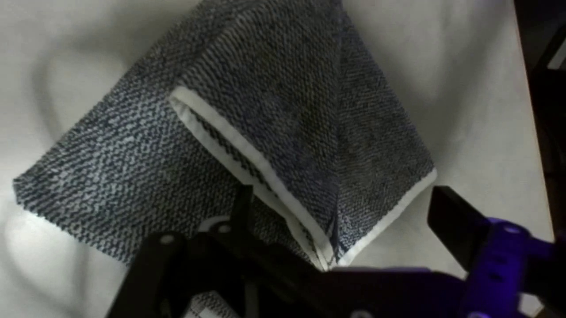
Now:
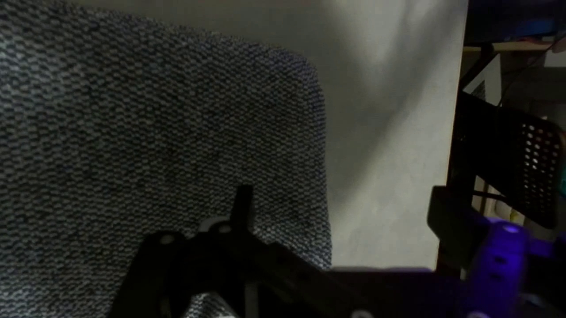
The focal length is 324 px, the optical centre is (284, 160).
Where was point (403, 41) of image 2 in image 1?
[452, 76]
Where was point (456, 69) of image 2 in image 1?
[520, 78]
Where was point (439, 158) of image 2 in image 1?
[526, 169]
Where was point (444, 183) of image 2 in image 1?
[541, 192]
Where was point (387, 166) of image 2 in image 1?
[468, 192]
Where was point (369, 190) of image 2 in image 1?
hidden
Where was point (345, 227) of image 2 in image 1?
[439, 261]
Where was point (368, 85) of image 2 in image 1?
[427, 127]
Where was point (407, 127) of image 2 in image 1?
[479, 151]
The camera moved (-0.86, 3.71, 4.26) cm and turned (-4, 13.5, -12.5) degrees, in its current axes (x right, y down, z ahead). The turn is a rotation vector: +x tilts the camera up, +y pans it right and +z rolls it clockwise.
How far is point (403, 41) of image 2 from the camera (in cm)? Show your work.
Match in image 1: (452, 76)
Lens distortion: small
Corrected for the turn = (452, 76) rotated by (4, -13.5, 12.5) degrees = (381, 88)
Shift in y = 88 − 41 = 47 px
Pixels from centre = 88 − 160 = -72 px
Depth = (focal length × move down − pixels from centre × move ahead) ÷ shift = (324 × 3.71 − (-72) × 4.26) ÷ 47 = (1202.04 − (-306.72)) ÷ 47 = 1508.76 ÷ 47 = 32.1 cm
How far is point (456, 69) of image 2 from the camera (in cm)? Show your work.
Match in image 1: (520, 78)
Lens distortion: small
Corrected for the turn = (520, 78) rotated by (4, -13.5, 12.5) degrees = (434, 106)
Shift in y = 106 − 69 = 37 px
Pixels from centre = 106 − 160 = -54 px
Depth = (focal length × move down − pixels from centre × move ahead) ÷ shift = (324 × 3.71 − (-54) × 4.26) ÷ 37 = (1202.04 − (-230.04)) ÷ 37 = 1432.08 ÷ 37 = 38.7 cm
